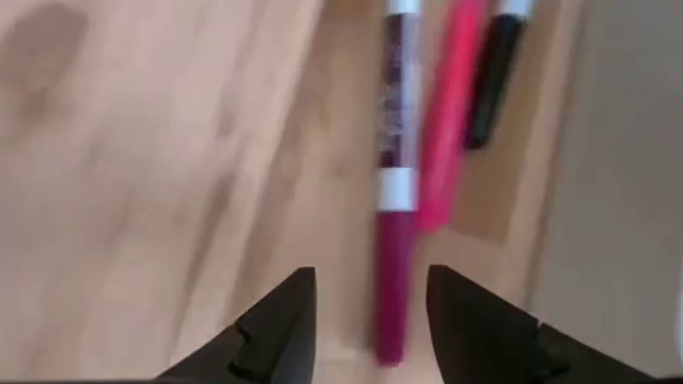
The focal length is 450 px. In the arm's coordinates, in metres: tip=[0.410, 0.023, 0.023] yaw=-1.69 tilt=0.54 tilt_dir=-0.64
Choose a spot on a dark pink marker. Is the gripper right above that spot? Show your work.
Dark pink marker: pixel (392, 228)
Where the gripper would land: (340, 277)
Offset right in the picture ≈ 0.013 m
Offset up in the picture ≈ 0.016 m
Picture right, in the arm's axes = (cos(yaw), sin(yaw)) = (cos(-1.69), sin(-1.69)) = (-0.119, -0.993)
Picture up, in the arm's axes = (-sin(yaw), cos(yaw)) = (0.993, -0.119)
Move = offset right × picture right + offset up × picture up = 0.013 × (-0.119, -0.993) + 0.016 × (0.993, -0.119) = (0.014, -0.015) m
Target = tip + move = (0.410, 0.023) + (0.014, -0.015) = (0.424, 0.008) m
Distance to move = √(0.014² + (-0.015)²) = 0.021 m
Lined up (within 0.02 m)? 0.021 ≥ 0.02, so no
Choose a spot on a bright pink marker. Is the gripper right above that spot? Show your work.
Bright pink marker: pixel (449, 110)
Where the gripper would land: (340, 277)
Offset right in the picture ≈ 0.034 m
Offset up in the picture ≈ 0.054 m
Picture right, in the arm's axes = (cos(yaw), sin(yaw)) = (cos(-1.69), sin(-1.69)) = (-0.119, -0.993)
Picture up, in the arm's axes = (-sin(yaw), cos(yaw)) = (0.993, -0.119)
Move = offset right × picture right + offset up × picture up = 0.034 × (-0.119, -0.993) + 0.054 × (0.993, -0.119) = (0.050, -0.040) m
Target = tip + move = (0.410, 0.023) + (0.050, -0.040) = (0.460, -0.017) m
Distance to move = √(0.050² + (-0.040)²) = 0.064 m
Lined up (within 0.02 m)? 0.064 ≥ 0.02, so no
